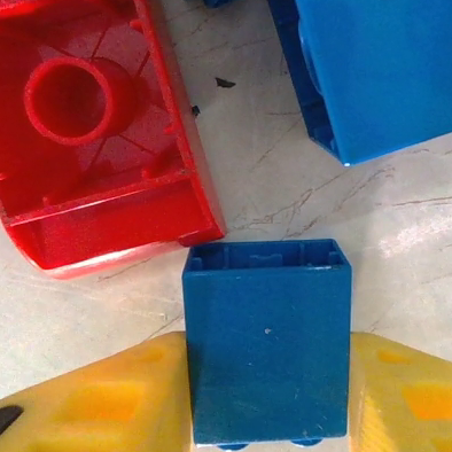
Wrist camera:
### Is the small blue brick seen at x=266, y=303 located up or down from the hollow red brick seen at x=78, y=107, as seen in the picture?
Down.

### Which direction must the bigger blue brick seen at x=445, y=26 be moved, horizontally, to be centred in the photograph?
Left.

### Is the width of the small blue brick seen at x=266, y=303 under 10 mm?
Nope.

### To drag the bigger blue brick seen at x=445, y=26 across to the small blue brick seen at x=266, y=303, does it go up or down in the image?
Down.

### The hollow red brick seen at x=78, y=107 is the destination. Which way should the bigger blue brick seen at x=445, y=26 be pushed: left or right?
Left.

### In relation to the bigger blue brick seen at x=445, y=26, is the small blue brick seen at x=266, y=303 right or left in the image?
Left.

